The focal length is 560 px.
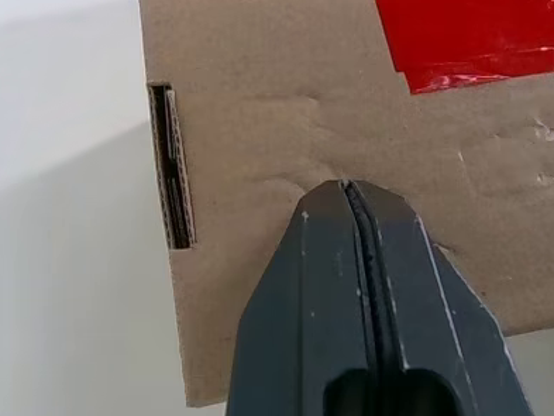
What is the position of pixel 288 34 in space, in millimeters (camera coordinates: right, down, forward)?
(2, -35, 110)

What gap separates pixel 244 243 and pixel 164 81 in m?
0.037

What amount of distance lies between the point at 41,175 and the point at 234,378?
5.11 inches

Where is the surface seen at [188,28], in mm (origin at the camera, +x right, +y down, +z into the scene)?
(-18, -37, 113)

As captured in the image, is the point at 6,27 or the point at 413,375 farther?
the point at 6,27

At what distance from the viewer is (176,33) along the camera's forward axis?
0.113 m

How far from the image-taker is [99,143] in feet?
0.556

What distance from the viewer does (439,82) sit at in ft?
0.344

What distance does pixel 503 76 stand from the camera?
0.104 metres

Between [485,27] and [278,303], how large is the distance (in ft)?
0.246

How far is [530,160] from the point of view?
0.099 m

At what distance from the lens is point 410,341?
0.061 meters

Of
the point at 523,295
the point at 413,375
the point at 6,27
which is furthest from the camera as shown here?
the point at 6,27

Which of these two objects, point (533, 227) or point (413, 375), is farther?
point (533, 227)

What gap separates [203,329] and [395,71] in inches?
2.36

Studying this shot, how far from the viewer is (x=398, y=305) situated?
64mm

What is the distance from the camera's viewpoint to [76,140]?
6.73 inches

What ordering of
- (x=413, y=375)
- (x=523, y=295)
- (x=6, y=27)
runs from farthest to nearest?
(x=6, y=27) → (x=523, y=295) → (x=413, y=375)

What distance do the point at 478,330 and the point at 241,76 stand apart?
0.222 feet

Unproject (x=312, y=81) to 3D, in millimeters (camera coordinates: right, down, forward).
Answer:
(7, -25, 107)

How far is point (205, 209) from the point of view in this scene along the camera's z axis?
0.338 feet

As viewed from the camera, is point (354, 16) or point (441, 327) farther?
point (354, 16)
